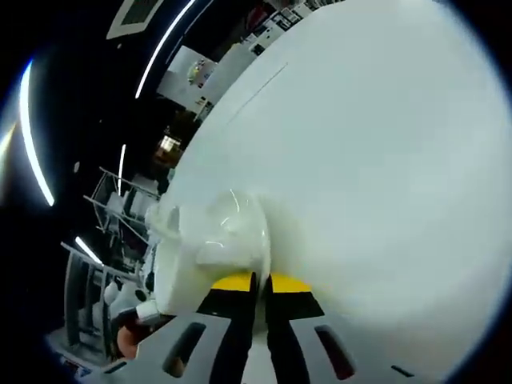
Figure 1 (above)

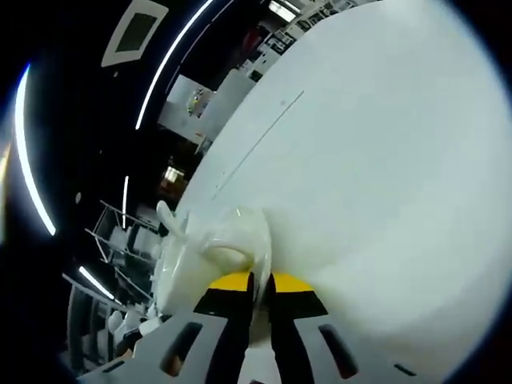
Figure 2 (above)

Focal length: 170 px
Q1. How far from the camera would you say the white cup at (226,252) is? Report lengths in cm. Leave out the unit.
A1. 13.1

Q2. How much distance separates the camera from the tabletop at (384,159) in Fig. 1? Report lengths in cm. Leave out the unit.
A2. 9.1

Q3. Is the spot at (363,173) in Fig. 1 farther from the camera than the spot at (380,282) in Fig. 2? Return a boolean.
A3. True

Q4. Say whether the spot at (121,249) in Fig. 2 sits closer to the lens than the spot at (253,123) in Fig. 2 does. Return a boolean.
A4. False

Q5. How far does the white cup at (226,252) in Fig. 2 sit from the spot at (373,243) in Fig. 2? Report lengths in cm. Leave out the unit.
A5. 10.8

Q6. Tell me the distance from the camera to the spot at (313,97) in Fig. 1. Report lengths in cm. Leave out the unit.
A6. 18.1

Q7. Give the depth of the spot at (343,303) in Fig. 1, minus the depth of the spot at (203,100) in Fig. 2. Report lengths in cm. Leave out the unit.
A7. -321.7

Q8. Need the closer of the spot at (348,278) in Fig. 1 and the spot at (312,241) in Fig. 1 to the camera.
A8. spot at (348,278) in Fig. 1

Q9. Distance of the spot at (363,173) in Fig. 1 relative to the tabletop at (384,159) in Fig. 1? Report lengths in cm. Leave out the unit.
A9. 1.9

